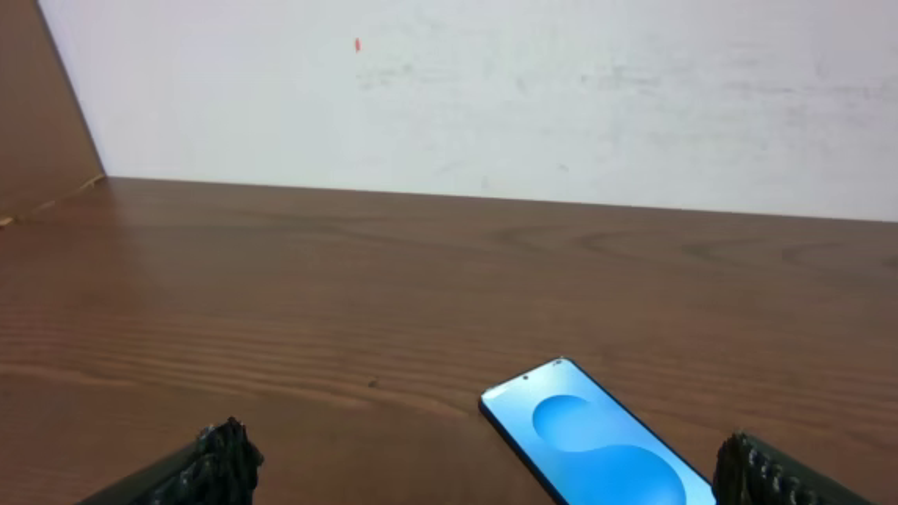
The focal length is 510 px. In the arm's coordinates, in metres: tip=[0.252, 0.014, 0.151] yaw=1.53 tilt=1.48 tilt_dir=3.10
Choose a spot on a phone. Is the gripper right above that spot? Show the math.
Phone: pixel (629, 491)
Spot straight below the gripper: below the image
Offset right in the image ≈ 0.081 m
Offset up in the image ≈ 0.109 m
Image right, in the arm's axes = (cos(yaw), sin(yaw)) = (cos(1.53), sin(1.53)) = (0.041, 0.999)
Image up, in the arm's axes = (-sin(yaw), cos(yaw)) = (-0.999, 0.041)
Move = offset right × image right + offset up × image up = 0.081 × (0.041, 0.999) + 0.109 × (-0.999, 0.041) = (-0.106, 0.085) m
Goal = tip + move = (0.252, 0.014) + (-0.106, 0.085) = (0.146, 0.099) m
Distance to move = √((-0.106)² + 0.085²) = 0.136 m
Lined up (within 0.02 m)? 0.136 ≥ 0.02, so no
